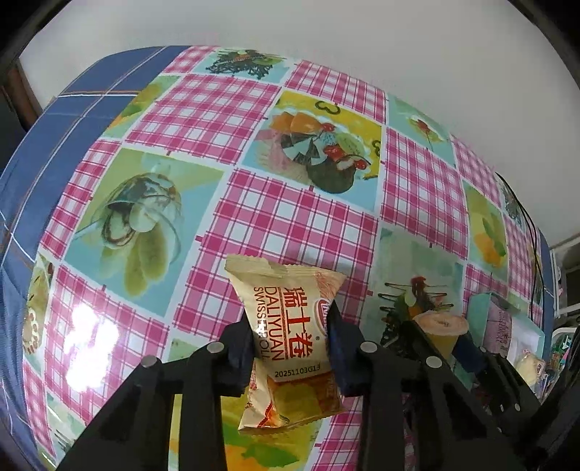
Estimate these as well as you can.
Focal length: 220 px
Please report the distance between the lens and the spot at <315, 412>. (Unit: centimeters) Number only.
8.3
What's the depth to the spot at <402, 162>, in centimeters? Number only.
19.2
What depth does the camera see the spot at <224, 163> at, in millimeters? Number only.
158
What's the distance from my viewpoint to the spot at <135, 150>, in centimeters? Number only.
14.8
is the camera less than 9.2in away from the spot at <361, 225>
yep
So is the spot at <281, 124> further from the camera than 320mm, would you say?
nope
